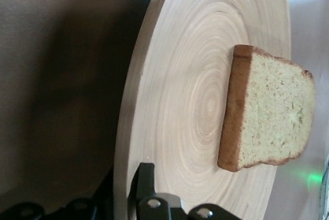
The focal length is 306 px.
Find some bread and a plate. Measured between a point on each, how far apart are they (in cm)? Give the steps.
Bread: pixel (273, 110), depth ~ 30.4 cm
Plate: pixel (210, 54), depth ~ 24.9 cm
Offset in the image plane ~ 9.2 cm
Depth offset = 30.4 - 24.9 = 5.5 cm
Total distance = sqrt(offset in the image plane**2 + depth offset**2) = sqrt(9.2**2 + 5.5**2) = 10.7 cm
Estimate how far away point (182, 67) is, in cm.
21.7
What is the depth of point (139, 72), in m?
0.129
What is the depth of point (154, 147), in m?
0.193
